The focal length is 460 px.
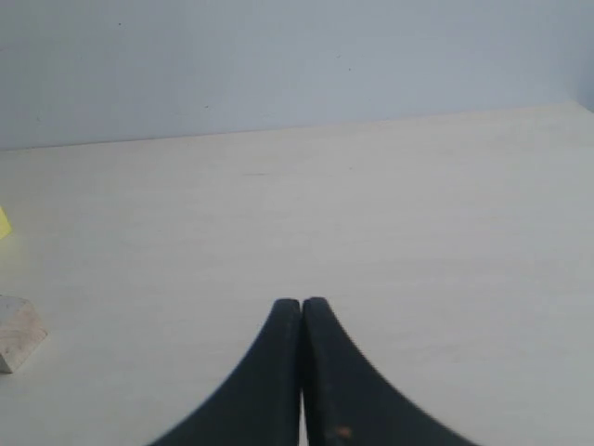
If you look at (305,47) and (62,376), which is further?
(305,47)

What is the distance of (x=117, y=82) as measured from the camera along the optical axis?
65.2 centimetres

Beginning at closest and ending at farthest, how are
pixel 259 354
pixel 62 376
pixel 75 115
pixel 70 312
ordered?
1. pixel 259 354
2. pixel 62 376
3. pixel 70 312
4. pixel 75 115

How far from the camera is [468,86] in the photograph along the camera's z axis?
26.15 inches

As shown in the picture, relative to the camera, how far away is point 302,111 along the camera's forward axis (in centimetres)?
68.0

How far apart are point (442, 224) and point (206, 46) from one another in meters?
0.395

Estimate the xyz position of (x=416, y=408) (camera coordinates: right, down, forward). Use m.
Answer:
(0.018, 0.031, 0.071)

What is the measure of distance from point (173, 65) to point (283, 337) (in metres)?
0.613

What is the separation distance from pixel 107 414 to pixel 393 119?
53.9 cm

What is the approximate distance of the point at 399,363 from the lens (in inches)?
12.72

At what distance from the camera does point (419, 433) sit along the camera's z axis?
6.2cm

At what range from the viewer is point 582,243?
41.5 cm

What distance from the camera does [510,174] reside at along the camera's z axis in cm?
52.6

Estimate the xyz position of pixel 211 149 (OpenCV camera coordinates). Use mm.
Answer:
(-120, -80, 649)

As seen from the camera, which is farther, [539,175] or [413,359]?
[539,175]

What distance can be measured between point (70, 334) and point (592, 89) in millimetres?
733

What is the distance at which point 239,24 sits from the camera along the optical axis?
2.009 ft

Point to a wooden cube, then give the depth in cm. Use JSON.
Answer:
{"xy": [19, 332], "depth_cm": 34.3}
